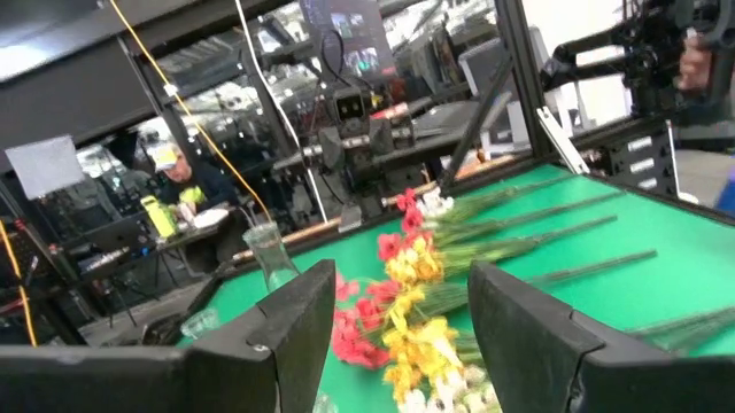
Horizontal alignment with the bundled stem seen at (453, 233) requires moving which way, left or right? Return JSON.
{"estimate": "right"}
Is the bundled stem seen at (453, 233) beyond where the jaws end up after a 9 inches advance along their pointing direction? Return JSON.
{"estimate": true}
